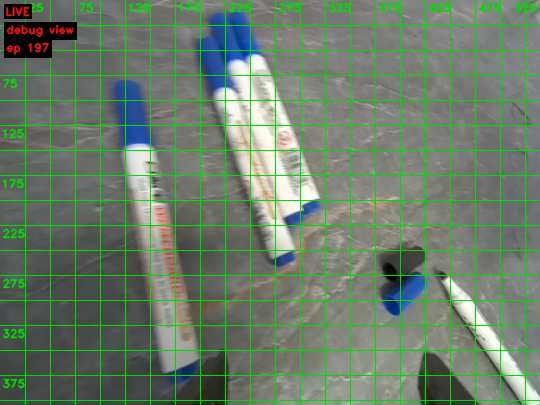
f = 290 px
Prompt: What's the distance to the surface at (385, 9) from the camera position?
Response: Its depth is about 297 mm.

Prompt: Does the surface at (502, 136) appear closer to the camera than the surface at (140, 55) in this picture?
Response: Nope

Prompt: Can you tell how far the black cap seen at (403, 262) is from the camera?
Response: 189 mm.

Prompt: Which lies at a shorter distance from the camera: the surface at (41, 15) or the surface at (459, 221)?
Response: The surface at (41, 15).

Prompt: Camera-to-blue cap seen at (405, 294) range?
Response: It's roughly 181 mm from the lens.

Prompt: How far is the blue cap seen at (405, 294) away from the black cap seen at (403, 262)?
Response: ~20 mm

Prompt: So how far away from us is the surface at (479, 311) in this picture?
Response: 199 mm or so.

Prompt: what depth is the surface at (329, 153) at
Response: 211 mm from the camera.

